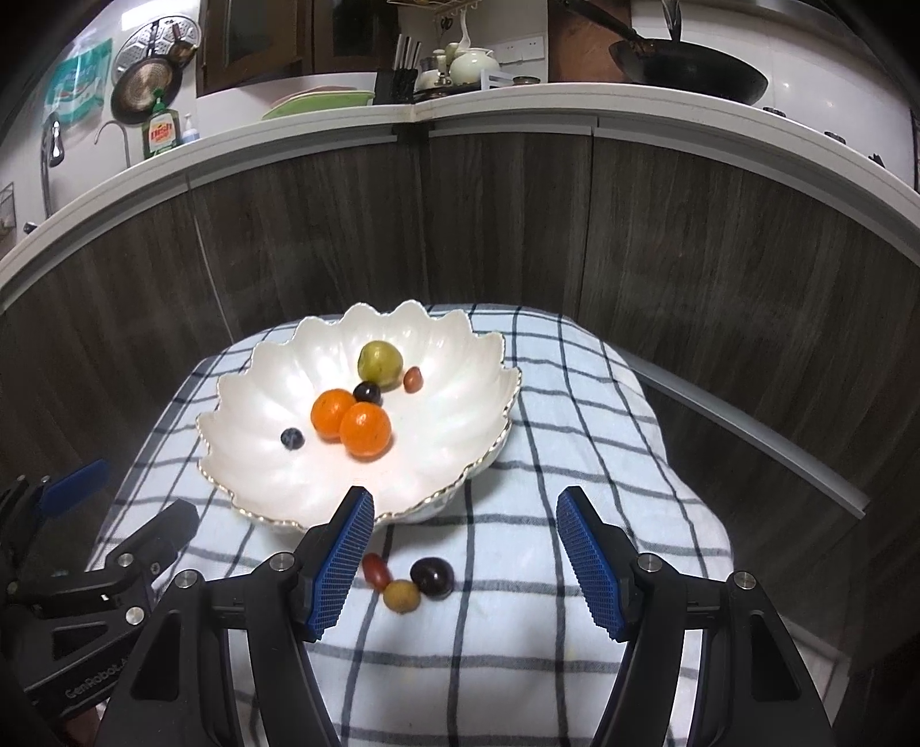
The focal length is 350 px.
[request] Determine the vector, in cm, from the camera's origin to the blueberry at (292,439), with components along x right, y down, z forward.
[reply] (-15.9, 4.1, 29.7)
